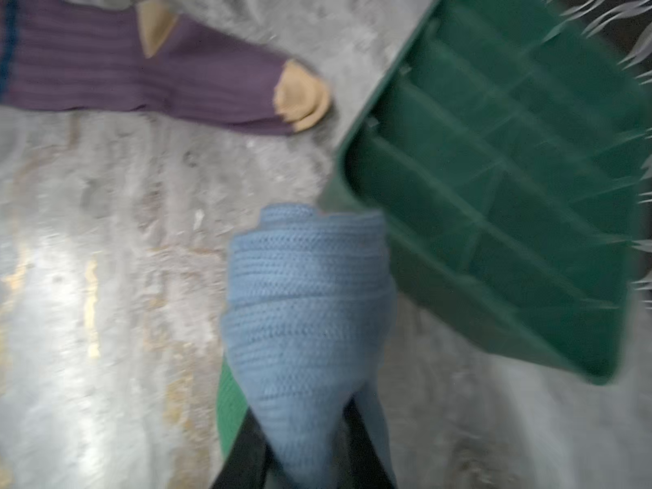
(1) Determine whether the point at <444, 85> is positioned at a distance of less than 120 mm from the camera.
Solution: no
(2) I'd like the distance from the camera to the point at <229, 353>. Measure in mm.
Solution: 75 mm
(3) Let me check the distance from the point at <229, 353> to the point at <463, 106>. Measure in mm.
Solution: 289 mm
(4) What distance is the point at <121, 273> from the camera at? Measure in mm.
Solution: 191 mm
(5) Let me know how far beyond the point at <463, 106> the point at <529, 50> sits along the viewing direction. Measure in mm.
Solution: 42 mm
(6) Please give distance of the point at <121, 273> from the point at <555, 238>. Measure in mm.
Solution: 354 mm
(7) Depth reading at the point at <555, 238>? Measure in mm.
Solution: 257 mm
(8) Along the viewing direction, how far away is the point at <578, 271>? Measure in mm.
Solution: 247 mm
